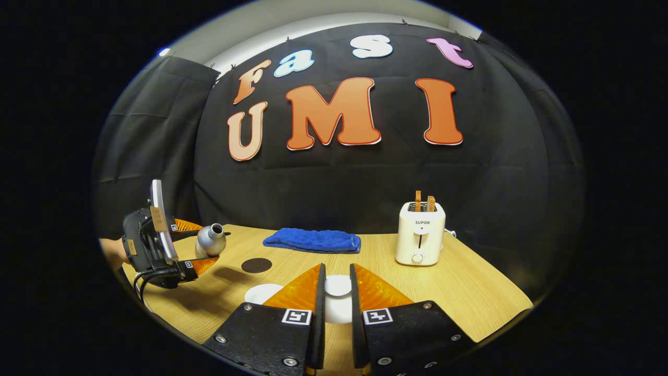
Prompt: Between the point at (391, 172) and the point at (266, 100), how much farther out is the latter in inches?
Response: 5.3 in

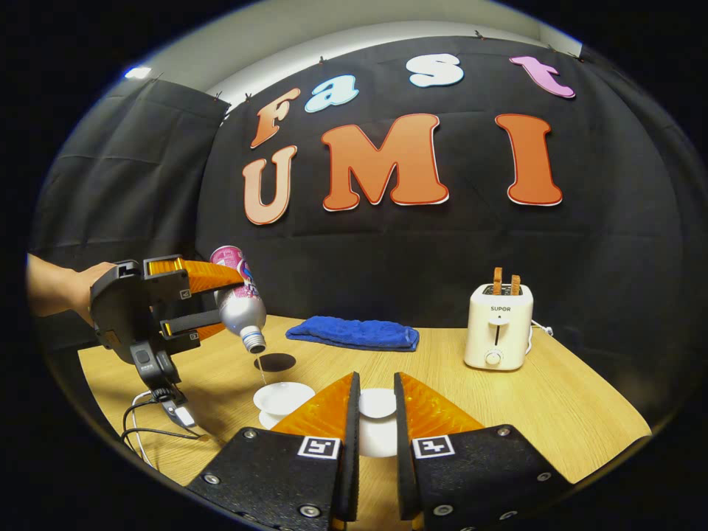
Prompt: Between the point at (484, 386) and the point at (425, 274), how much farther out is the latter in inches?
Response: 12.3 in

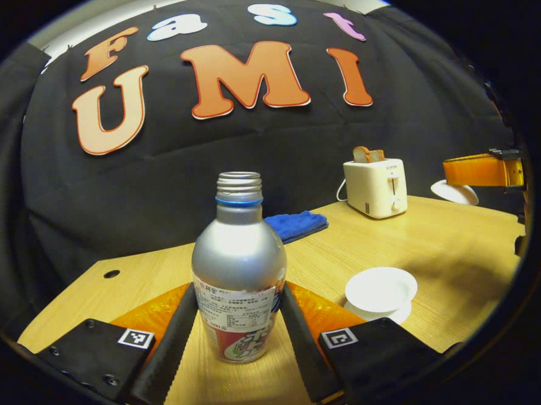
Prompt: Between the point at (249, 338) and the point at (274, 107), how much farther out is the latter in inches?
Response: 16.4 in

